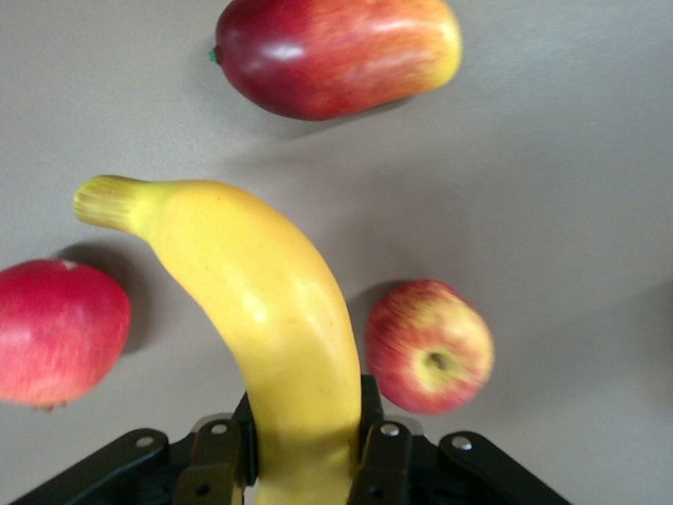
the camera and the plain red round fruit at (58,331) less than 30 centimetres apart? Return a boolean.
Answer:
true
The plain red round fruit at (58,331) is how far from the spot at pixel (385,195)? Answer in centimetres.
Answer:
19.3
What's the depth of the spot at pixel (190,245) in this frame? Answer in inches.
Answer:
4.3
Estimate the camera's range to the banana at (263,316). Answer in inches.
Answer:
4.2
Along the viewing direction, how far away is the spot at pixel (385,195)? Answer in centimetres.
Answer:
25.7
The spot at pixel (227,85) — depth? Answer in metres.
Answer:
0.235
